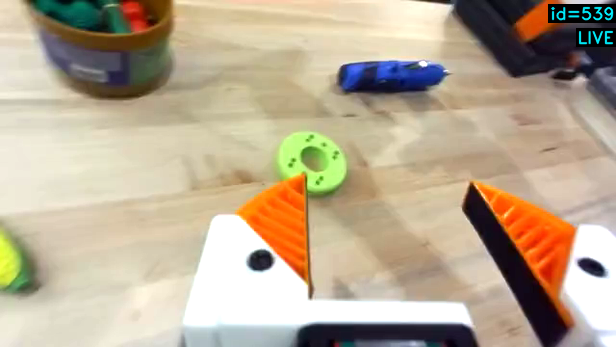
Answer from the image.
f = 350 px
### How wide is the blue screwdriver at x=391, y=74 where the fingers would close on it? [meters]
about 0.048 m

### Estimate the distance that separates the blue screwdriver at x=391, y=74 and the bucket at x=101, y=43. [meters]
about 0.398 m

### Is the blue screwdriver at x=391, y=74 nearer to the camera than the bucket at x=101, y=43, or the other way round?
the bucket

